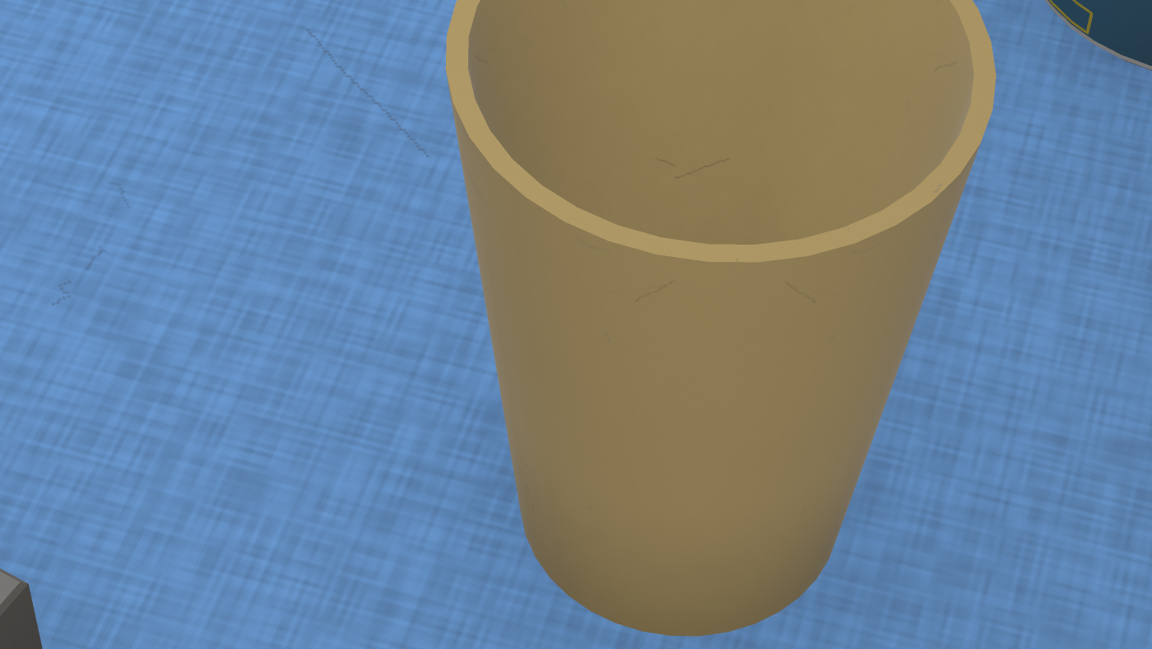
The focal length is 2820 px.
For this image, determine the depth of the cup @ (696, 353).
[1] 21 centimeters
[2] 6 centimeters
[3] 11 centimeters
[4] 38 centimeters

[4]

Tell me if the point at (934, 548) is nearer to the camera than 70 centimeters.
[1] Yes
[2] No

[1]

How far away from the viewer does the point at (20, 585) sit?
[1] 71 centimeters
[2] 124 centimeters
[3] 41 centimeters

[3]

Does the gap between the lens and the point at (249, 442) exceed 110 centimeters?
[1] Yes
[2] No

[2]

